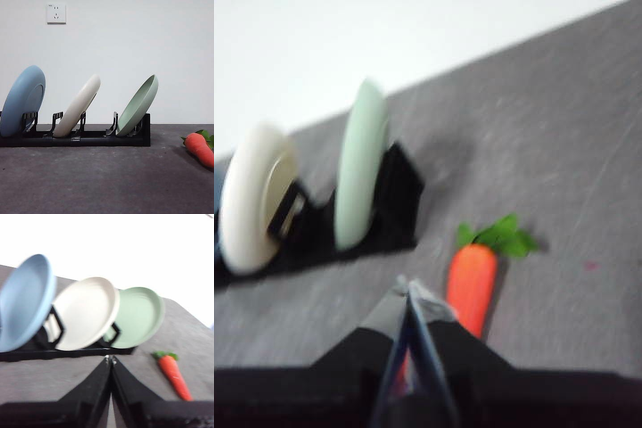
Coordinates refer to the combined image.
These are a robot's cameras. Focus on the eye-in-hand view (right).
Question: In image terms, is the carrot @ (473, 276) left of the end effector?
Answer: No

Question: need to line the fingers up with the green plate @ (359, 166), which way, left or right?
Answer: left

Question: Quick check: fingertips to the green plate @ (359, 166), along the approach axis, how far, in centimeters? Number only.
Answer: 24.9

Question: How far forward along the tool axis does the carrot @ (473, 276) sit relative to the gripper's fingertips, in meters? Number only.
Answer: 0.194

